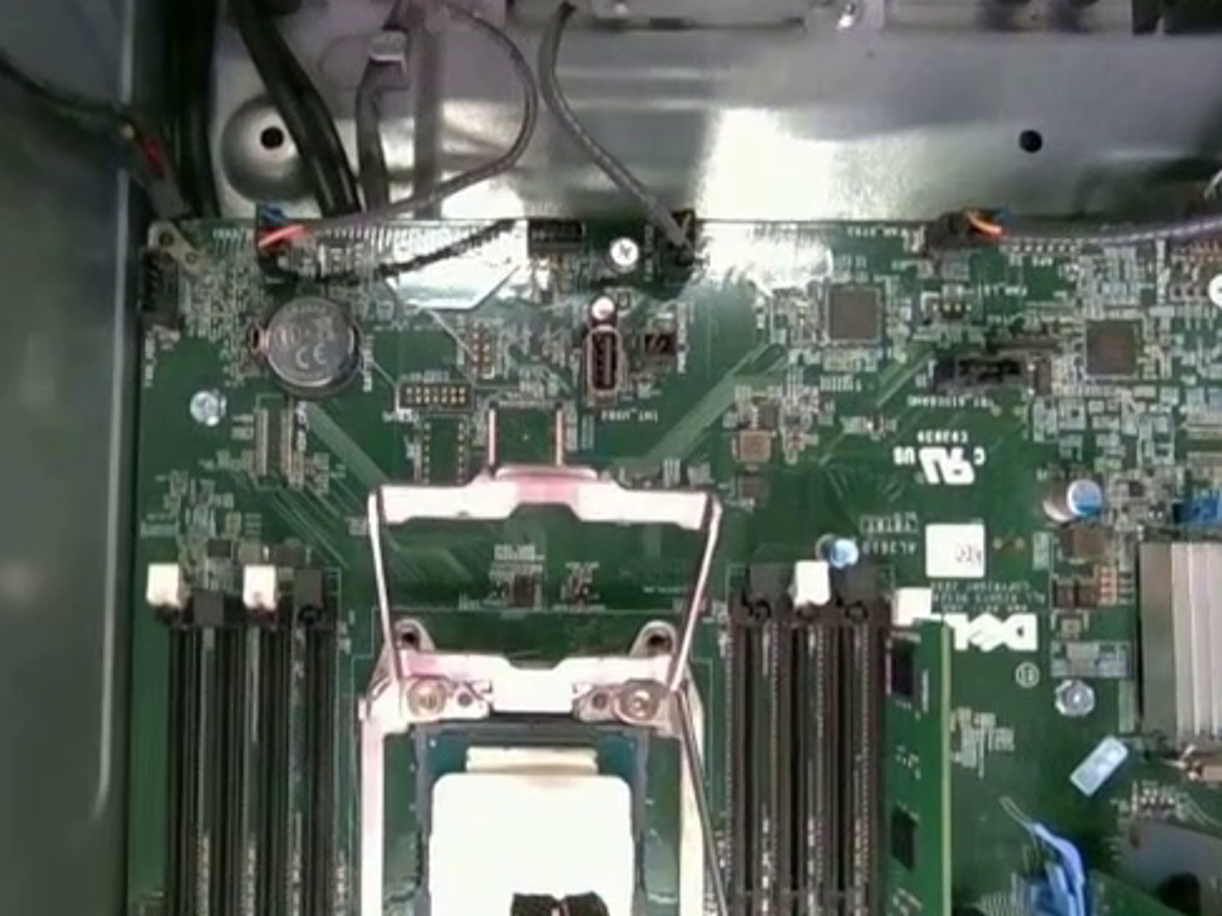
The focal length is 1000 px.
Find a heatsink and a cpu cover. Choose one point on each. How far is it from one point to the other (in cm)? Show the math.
Heatsink: pixel (1213, 636), depth ≈ 20.7 cm
Cpu cover: pixel (543, 498), depth ≈ 22.3 cm
Offset across the image ≈ 14.3 cm
Depth offset = 22.3 - 20.7 = 1.6 cm
Distance = sqrt(offset across the image^2 + depth offset^2) = sqrt(14.3^2 + 1.6^2) = 14.4 cm
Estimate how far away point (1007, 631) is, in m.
0.219
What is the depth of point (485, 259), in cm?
22.6
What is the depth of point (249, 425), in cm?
22.6
